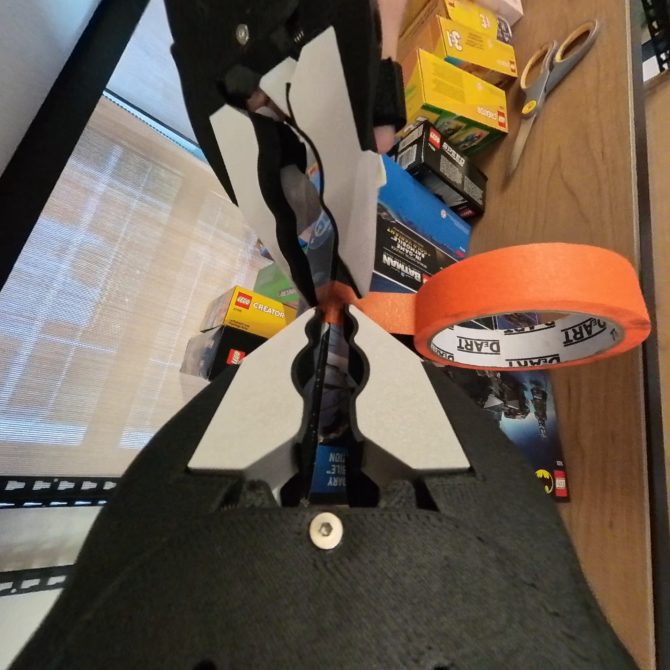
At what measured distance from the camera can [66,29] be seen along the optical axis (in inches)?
18.43

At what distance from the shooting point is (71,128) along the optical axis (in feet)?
1.641

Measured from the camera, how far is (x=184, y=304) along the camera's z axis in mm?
618

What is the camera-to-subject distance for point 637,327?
0.110m

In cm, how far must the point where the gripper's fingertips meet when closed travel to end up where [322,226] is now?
6.3

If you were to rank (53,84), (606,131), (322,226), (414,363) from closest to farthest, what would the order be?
(414,363), (322,226), (606,131), (53,84)

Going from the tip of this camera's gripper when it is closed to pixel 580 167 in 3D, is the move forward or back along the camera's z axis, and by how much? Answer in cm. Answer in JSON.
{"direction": "forward", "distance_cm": 16.6}

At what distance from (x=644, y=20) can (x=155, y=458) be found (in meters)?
1.212

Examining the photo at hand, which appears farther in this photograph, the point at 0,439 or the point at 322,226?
the point at 0,439

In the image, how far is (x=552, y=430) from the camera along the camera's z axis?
0.251 m

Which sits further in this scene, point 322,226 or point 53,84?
point 53,84

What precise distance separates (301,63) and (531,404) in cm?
28.0

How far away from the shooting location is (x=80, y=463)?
1.580 ft

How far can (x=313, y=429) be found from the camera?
12.3 cm

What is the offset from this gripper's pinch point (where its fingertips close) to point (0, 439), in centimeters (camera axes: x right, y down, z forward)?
(-51.4, 17.4, 27.9)

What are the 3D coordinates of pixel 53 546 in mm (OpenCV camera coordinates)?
(-455, 342, 455)

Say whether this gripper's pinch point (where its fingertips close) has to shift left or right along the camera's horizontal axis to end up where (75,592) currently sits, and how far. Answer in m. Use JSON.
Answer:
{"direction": "left", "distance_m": 0.043}

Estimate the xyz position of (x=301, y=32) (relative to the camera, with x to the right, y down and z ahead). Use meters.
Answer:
(-0.013, -0.113, 0.105)

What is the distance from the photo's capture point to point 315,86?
108mm

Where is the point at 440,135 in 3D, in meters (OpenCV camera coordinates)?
(0.132, -0.250, 0.353)

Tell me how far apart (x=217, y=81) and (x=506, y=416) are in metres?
0.274

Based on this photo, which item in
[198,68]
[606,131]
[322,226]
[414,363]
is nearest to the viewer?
[414,363]

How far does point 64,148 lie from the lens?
49.3 centimetres

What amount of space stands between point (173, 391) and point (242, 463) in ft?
1.994

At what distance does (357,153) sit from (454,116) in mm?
339

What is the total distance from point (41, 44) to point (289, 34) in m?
0.624

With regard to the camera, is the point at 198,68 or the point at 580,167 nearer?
the point at 198,68
